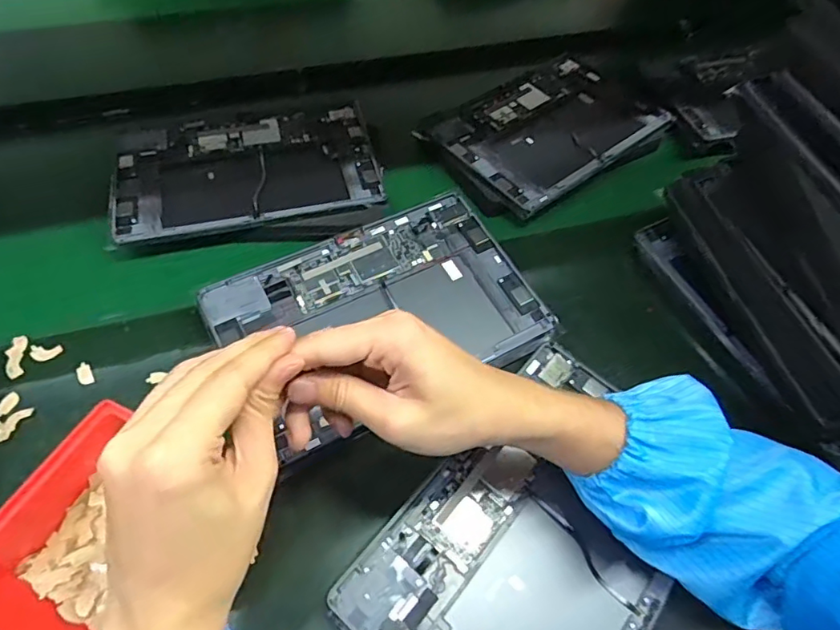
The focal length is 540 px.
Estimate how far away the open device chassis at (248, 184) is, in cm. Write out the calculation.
Edges: (108, 195), (375, 152)
Real size ≈ 28.1 cm
Apparent size = √((375 - 108)² + (195 - 152)²) = 270 px
Distance = focal length × real size / apparent size = 540 × 28.1 / 270 = 56.2 cm
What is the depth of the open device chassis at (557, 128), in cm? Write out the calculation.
Edges: (486, 213), (666, 112)
Real size ≈ 24.5 cm
Apparent size = √((666 - 486)² + (213 - 112)²) = 206 px
Distance = focal length × real size / apparent size = 540 × 24.5 / 206 = 64.2 cm
